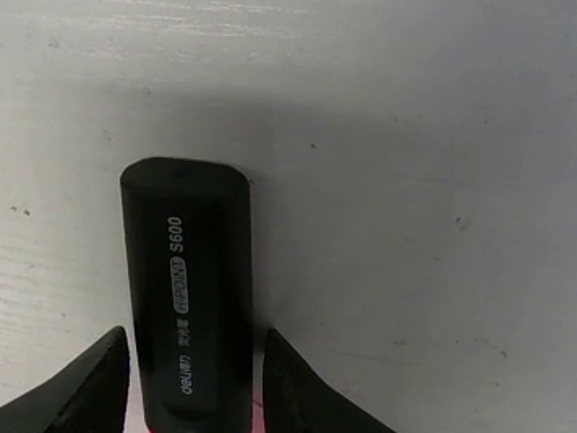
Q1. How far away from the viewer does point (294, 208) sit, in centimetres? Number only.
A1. 12.2

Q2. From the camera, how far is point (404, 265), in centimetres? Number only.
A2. 12.8

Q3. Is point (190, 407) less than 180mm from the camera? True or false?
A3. True

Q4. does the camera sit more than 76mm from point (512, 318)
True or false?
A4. True

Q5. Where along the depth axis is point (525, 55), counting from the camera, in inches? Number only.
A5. 4.0

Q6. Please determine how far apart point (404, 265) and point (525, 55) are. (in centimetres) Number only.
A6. 4.5

